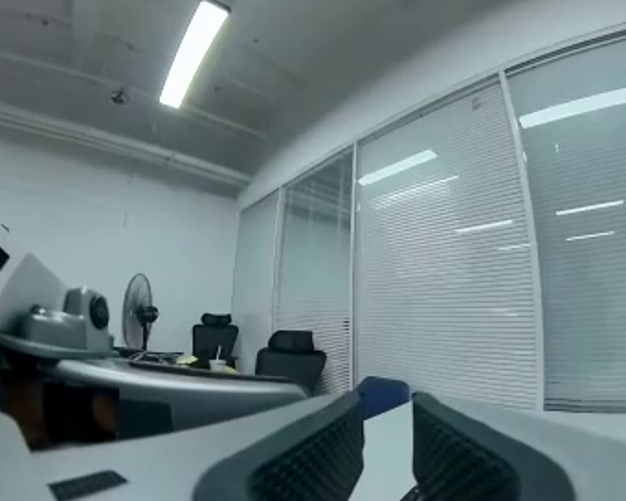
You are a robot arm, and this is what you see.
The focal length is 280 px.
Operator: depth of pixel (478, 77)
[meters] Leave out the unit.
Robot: 1.147
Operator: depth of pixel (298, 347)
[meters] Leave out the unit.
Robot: 1.878
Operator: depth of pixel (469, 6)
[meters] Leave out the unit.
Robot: 1.255
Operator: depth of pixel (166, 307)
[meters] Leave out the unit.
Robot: 3.159
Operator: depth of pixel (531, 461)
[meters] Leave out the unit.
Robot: 0.043
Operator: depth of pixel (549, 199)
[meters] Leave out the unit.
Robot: 0.831
